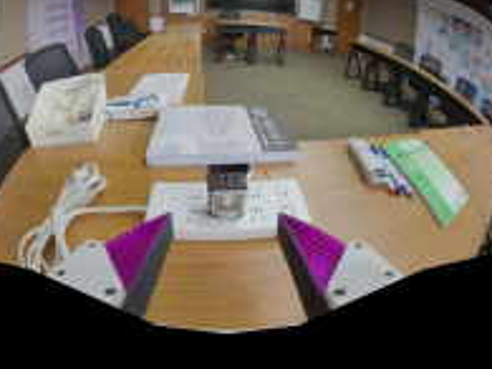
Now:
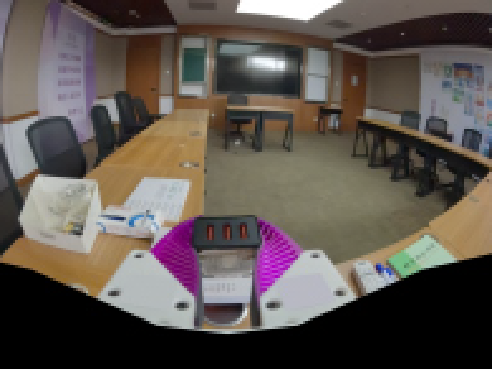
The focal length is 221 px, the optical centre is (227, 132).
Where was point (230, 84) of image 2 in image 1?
[222, 2]
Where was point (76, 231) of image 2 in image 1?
[84, 118]
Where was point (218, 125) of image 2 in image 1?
[210, 40]
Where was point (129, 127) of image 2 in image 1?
[123, 45]
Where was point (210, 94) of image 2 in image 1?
[202, 11]
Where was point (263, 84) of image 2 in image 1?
[256, 1]
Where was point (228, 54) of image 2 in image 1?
out of view
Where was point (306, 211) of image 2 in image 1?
[299, 120]
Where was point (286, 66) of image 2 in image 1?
out of view
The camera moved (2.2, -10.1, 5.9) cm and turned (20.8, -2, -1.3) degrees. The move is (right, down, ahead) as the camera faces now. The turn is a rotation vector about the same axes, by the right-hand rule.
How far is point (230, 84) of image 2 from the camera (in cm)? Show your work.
In image 1: (222, 2)
Lens distortion: too large to triangulate
Estimated depth ≈ 541.7 cm
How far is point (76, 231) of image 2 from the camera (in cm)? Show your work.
In image 1: (84, 118)
Lens distortion: too large to triangulate
Estimated depth ≈ 35.6 cm
